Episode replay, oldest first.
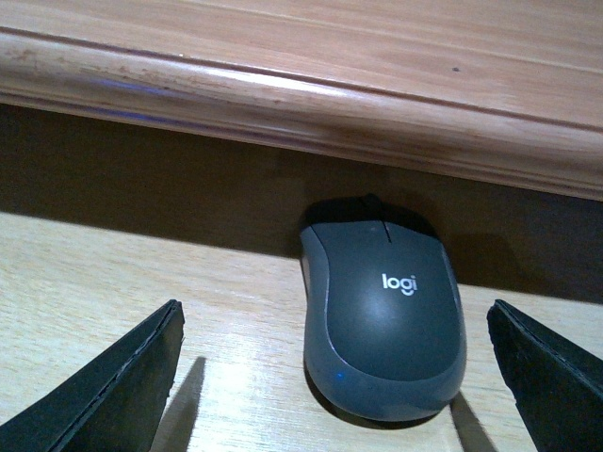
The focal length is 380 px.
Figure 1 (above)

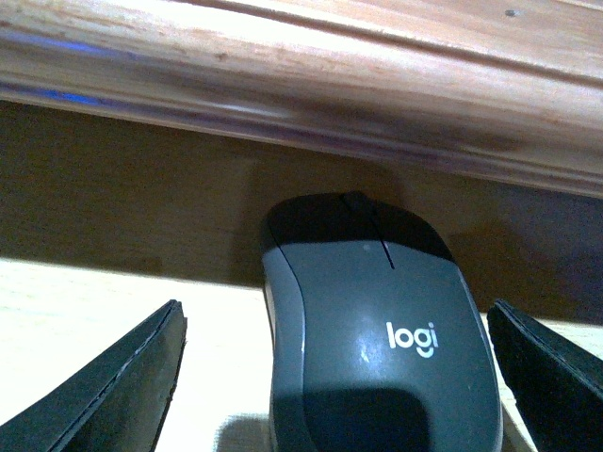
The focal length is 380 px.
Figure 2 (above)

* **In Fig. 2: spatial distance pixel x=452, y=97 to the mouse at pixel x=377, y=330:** 2.1 in
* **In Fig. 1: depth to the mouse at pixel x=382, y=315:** 4.7 in
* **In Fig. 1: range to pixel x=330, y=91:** 4.3 in
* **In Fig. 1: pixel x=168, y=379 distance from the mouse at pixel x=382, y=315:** 2.5 in
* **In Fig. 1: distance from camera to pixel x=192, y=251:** 6.4 in
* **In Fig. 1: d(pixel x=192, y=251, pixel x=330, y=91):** 3.6 in
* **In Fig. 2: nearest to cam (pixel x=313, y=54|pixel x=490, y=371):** Pixel x=313, y=54
